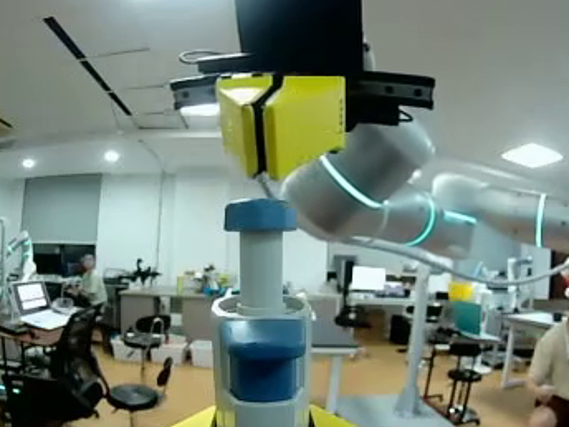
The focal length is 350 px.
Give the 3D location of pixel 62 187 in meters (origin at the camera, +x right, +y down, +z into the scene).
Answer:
(-3.769, -0.598, 5.169)

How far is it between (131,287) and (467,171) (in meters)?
4.80

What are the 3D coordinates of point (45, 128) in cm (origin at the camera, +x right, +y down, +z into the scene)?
(-270.4, -112.7, 331.8)

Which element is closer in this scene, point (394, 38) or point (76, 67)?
point (394, 38)

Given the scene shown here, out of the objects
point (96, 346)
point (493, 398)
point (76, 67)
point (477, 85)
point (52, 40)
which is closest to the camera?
point (52, 40)

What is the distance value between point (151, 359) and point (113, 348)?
504mm

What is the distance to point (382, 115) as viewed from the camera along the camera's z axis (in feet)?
0.57

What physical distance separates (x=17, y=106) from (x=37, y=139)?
3.137 ft

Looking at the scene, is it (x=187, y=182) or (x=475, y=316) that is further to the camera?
(x=187, y=182)

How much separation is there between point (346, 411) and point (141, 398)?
147.9 cm

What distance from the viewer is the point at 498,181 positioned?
4678 millimetres

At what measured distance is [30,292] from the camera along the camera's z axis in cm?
178.3

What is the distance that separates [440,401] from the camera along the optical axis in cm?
262.9

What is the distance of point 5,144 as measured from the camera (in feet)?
10.98

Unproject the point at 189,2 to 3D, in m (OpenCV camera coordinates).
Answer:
(-0.516, -1.271, 1.746)

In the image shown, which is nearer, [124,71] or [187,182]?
[124,71]

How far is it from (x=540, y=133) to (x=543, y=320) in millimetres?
1912

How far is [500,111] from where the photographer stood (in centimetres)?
275.1

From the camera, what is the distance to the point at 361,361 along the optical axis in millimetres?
3958

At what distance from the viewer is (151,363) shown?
10.772 ft

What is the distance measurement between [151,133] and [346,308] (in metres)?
3.50

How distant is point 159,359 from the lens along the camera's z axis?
3.35 m

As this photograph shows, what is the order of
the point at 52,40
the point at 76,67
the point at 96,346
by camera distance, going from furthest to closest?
the point at 96,346 → the point at 76,67 → the point at 52,40
